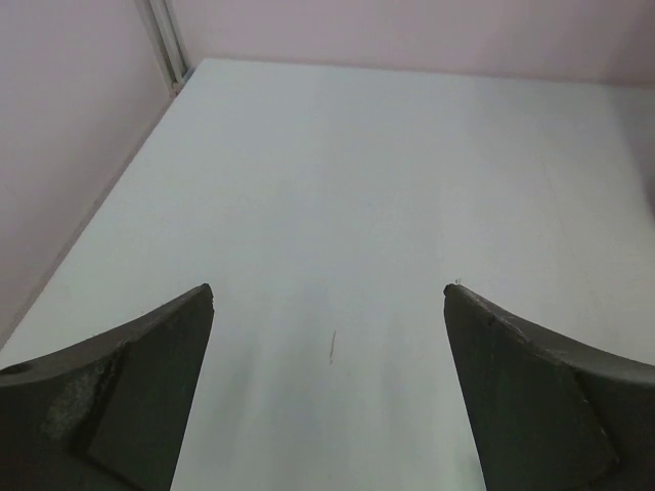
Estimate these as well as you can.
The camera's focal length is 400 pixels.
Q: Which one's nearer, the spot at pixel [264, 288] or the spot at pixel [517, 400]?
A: Of the spot at pixel [264, 288] and the spot at pixel [517, 400], the camera is closer to the spot at pixel [517, 400].
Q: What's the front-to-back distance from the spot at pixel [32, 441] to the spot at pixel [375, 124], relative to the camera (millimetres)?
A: Along the depth axis, the spot at pixel [375, 124] lies beyond the spot at pixel [32, 441] by 396 mm.
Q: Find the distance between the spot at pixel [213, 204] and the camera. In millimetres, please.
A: The picture puts the spot at pixel [213, 204] at a depth of 382 mm.
